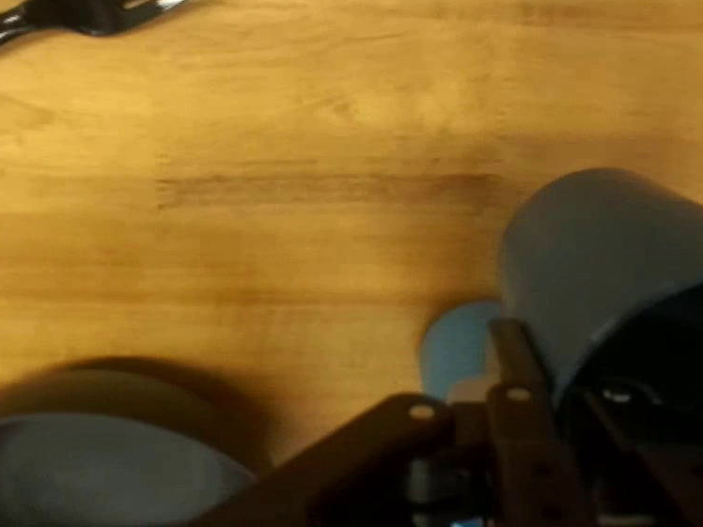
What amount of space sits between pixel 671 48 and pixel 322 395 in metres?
0.208

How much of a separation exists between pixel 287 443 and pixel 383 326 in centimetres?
7.7

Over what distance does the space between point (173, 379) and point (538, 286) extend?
19.6 centimetres

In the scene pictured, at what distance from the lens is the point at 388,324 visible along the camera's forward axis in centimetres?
30.6

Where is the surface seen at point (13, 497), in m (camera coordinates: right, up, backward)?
(-0.149, -0.104, -0.314)

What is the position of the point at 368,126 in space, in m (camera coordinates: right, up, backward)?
(0.007, 0.053, -0.268)

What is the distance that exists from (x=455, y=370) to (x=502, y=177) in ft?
0.270

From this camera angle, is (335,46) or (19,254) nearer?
(335,46)

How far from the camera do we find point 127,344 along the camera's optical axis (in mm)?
297

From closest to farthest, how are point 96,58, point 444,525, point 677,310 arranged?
point 444,525
point 677,310
point 96,58

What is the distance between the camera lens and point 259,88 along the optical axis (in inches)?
10.17

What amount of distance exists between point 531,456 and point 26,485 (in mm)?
284

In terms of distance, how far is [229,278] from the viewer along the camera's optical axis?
28.9 cm

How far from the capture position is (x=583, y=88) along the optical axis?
27.1cm

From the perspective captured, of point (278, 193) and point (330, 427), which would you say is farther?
point (330, 427)

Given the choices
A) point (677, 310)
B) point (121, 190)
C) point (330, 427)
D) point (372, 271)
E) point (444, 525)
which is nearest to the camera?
point (444, 525)

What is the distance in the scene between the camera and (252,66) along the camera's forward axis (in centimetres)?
25.5

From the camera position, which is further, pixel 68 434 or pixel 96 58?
pixel 68 434

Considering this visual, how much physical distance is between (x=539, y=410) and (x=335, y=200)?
173 millimetres

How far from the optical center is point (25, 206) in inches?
10.54

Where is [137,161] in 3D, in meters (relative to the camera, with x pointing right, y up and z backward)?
(-0.079, 0.038, -0.265)

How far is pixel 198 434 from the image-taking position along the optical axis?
24.7 cm

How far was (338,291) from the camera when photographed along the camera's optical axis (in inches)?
11.69
